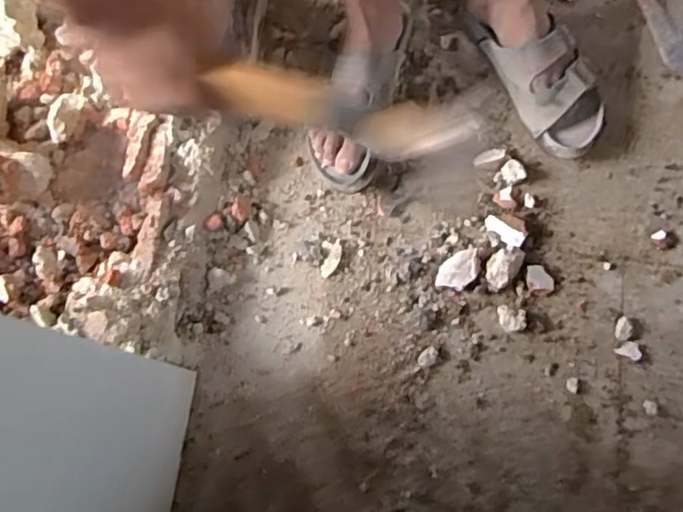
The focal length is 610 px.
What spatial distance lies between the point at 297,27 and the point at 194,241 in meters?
0.33

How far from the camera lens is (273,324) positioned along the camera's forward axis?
0.74 m

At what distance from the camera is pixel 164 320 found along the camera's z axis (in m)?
0.70

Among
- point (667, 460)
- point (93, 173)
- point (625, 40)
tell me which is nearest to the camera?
point (667, 460)

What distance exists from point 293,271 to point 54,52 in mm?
417

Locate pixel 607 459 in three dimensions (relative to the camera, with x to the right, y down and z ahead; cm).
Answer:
(29.6, 22.6, 68.8)

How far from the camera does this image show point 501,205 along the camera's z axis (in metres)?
0.77

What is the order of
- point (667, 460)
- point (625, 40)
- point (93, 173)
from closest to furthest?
1. point (667, 460)
2. point (93, 173)
3. point (625, 40)

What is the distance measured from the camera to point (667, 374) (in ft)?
2.34

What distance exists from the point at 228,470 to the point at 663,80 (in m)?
0.74

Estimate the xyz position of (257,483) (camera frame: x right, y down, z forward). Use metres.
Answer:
(-0.094, 0.256, 0.688)

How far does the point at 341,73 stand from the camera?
0.71 m

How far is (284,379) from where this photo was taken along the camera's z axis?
0.72 metres

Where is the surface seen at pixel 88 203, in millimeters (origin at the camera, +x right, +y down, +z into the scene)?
(-307, -64, 741)

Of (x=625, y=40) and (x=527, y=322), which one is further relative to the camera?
(x=625, y=40)

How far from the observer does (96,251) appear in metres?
0.72

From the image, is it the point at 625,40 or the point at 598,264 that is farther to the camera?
the point at 625,40

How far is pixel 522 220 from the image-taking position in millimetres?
757

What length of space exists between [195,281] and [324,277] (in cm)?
15.5

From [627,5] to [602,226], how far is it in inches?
12.43

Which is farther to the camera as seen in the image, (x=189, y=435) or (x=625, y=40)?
(x=625, y=40)

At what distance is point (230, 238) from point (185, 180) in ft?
0.29

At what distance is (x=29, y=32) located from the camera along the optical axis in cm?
78.1
